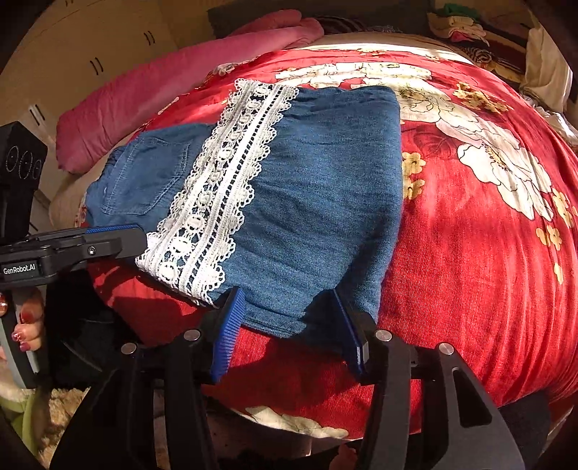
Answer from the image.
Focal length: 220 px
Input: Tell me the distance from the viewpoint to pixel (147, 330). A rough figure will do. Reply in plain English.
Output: Roughly 14 cm from the viewpoint.
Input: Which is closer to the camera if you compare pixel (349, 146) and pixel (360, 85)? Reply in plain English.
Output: Pixel (349, 146), I think.
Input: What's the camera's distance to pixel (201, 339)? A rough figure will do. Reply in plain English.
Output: 7 cm from the camera.
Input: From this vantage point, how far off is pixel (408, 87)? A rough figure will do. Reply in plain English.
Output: About 23 cm from the camera.
